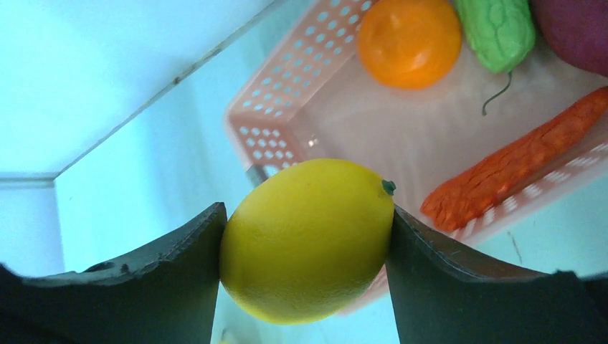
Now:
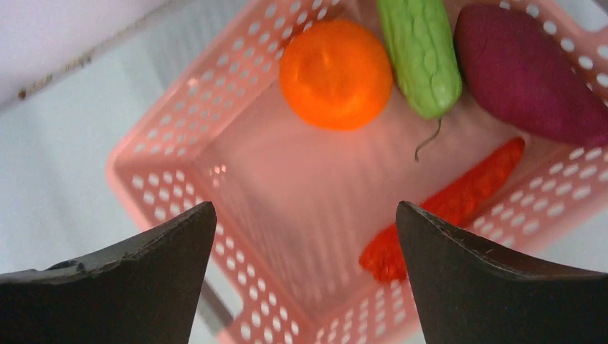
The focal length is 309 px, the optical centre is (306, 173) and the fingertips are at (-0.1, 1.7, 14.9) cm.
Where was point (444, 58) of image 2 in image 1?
[511, 8]
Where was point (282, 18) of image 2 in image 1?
out of view
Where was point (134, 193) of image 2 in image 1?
[240, 137]
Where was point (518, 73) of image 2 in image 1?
[593, 12]
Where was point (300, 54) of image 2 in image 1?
[373, 19]
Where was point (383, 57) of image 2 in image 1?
[451, 16]
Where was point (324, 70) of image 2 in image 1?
[393, 31]
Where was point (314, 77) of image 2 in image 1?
[384, 39]
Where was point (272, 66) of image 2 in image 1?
[353, 38]
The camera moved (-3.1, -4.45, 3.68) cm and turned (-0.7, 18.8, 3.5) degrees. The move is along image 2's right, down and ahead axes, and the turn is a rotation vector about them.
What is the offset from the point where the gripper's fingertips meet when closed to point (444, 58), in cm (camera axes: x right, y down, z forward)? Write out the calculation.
Same point in image 1: (511, 8)
Lens distortion: small
With the camera's turn undone = (511, 8) rotated by (0.7, -18.8, -3.5) degrees = (380, 18)
Shift in x = 380 - 444 = -64 px
Pixels from centre = 380 - 306 = 74 px
Depth = (focal length · move right - pixels from centre · move ahead) / shift = (309 · (-3.1) - 74 · 3.68) / (-64) = (-957.9 - 272.32) / (-64) = -1230.22 / (-64) = 19.2 cm
Right of the camera = (x - centre x) · depth / focal length = (444 - 306) · 19.2 / 309 = 8.6 cm
Down from the camera = (y - centre y) · depth / focal length = (58 - 173) · 19.2 / 309 = -7.1 cm
From the fingertips = (right, down, depth) - fingertips = (8.6, -7.1, 19.2) - (-0.1, 1.7, 14.9) = (8.7, -8.8, 4.3) cm
Between the fingers? no
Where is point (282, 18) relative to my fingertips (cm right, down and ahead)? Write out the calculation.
Same point in image 1: out of view, so can't triangulate
Estimated depth ≈ 20.8 cm
Right of the camera = (x - centre x) · depth / focal length = (282 - 306) · 20.8 / 309 = -1.6 cm
Down from the camera = (y - centre y) · depth / focal length = (18 - 173) · 20.8 / 309 = -10.4 cm
From the fingertips = (right, down, depth) - fingertips = (-1.6, -10.4, 20.8) - (-0.1, 1.7, 14.9) = (-1.5, -12.1, 5.9) cm
Between the fingers? no
